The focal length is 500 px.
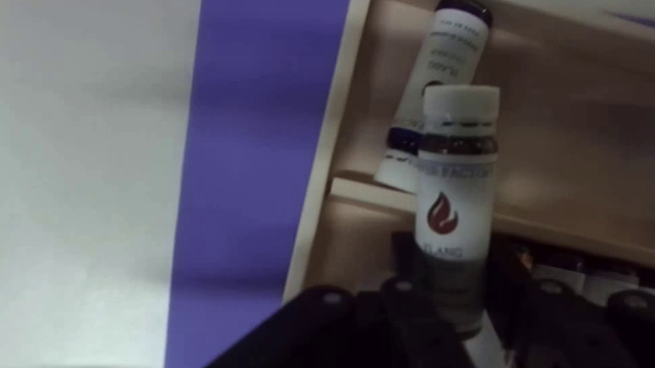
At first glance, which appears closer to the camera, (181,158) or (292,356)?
(292,356)

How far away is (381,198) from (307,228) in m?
0.032

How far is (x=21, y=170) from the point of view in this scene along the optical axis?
8.07 inches

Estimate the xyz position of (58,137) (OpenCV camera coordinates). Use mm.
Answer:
(-106, -18, 207)

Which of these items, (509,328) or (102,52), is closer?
(509,328)

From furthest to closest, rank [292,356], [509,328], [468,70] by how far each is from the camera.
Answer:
[468,70], [509,328], [292,356]

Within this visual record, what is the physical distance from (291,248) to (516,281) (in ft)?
0.337

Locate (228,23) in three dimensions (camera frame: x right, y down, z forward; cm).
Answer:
(-4.1, -6.7, 21.5)

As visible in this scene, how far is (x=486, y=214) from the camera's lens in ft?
0.486

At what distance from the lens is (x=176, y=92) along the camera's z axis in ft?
0.696

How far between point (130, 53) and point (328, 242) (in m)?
0.111

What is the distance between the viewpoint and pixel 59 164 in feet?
0.677

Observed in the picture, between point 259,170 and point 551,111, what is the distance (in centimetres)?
13.3

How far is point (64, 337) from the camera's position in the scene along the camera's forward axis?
0.202 metres

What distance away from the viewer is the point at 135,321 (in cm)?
20.5

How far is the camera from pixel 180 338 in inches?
8.09

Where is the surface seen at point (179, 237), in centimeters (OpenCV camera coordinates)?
(-6.0, 2.2, 20.8)

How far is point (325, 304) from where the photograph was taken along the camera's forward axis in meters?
0.116

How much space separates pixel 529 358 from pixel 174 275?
0.142 metres

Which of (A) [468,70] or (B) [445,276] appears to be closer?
(B) [445,276]

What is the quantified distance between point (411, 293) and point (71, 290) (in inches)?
5.83

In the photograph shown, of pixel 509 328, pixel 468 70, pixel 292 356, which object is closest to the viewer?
pixel 292 356

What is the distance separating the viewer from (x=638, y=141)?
0.224 meters
